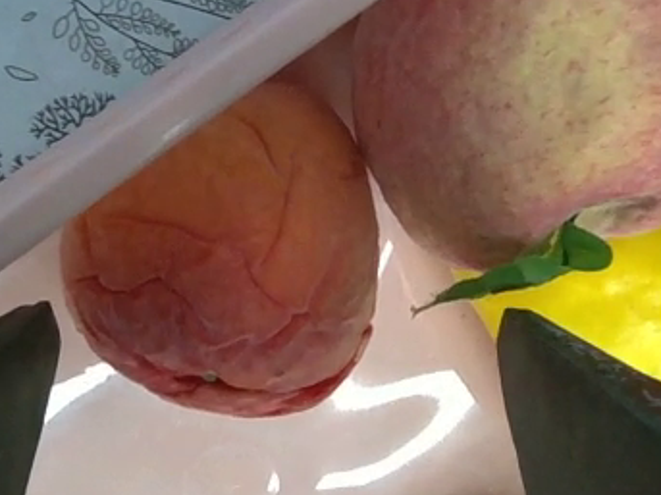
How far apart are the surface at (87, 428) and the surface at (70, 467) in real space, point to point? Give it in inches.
0.4
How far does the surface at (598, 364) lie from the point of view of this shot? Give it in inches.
4.5
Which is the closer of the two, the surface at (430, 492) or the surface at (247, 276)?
surface at (247, 276)
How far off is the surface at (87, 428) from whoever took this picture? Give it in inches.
7.6
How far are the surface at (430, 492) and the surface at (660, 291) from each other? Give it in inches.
3.6
